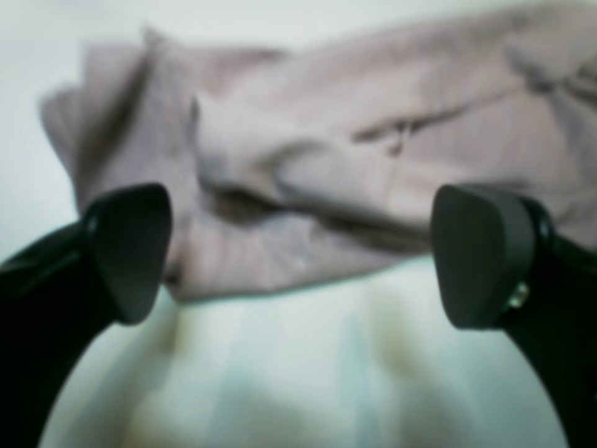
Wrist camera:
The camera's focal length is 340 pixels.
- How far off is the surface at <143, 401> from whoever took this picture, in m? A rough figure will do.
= 0.16
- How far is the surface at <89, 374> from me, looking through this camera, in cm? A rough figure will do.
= 16
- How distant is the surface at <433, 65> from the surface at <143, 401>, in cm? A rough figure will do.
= 28
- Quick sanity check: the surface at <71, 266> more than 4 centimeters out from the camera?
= yes
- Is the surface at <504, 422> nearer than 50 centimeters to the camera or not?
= yes
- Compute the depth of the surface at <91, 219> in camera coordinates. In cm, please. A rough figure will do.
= 7
